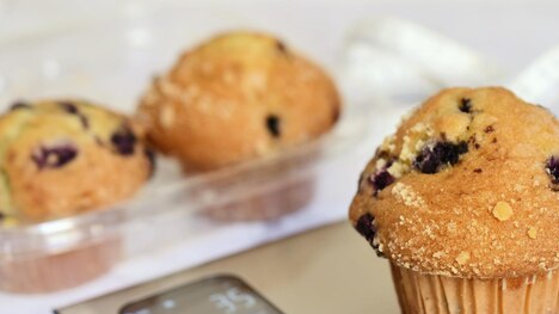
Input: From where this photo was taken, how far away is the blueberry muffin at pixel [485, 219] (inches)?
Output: Approx. 20.1 inches.
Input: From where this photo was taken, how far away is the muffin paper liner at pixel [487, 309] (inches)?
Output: Approx. 20.9 inches.
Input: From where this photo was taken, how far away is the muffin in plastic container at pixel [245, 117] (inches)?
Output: Approx. 25.8 inches.
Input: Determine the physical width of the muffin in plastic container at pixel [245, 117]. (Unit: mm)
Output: Approx. 73 millimeters.
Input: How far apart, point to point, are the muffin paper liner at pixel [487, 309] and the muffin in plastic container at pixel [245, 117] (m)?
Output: Approx. 0.167 meters.
